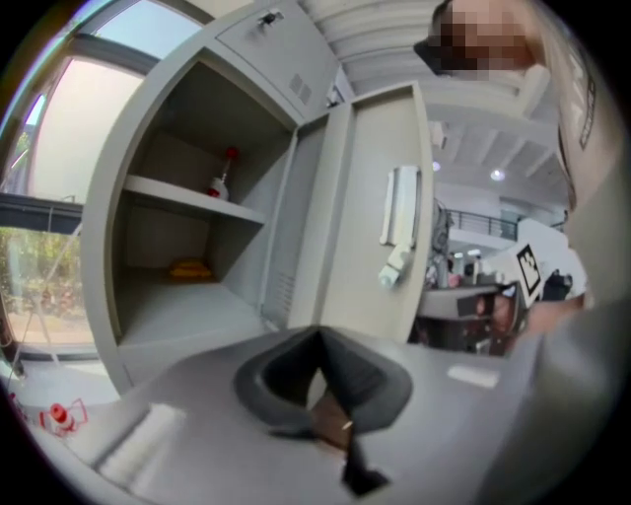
[INFO] distance from camera to the spot at pixel [253, 236]: 0.33 meters.
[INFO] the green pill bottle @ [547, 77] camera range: No green pill bottle in view.
[INFO] camera depth of the open grey locker @ [187, 287]: 0.31 meters.
[INFO] distance camera to the red-capped bottle @ [224, 176]: 0.39 meters.
